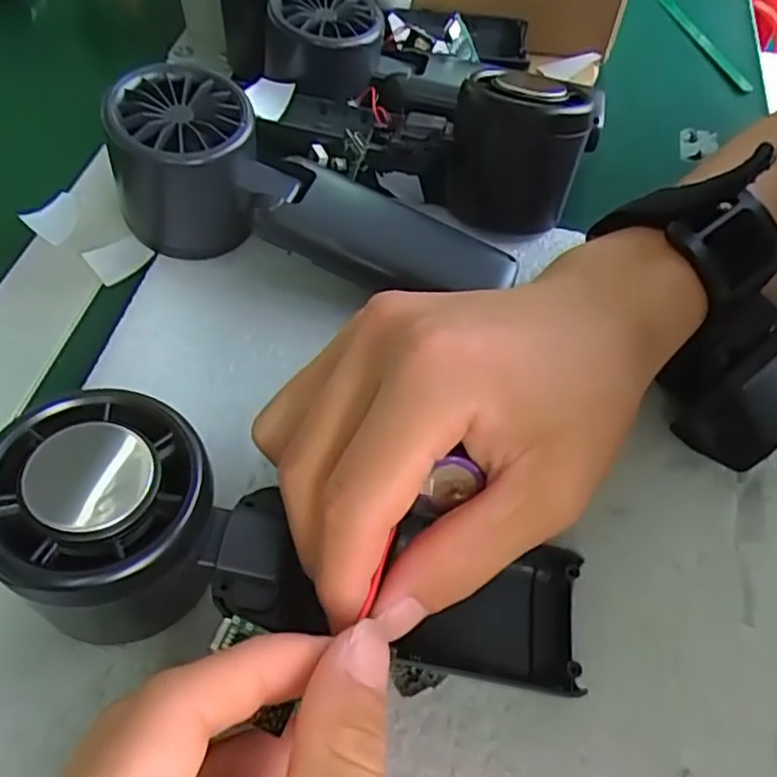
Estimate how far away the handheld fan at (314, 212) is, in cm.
26.2
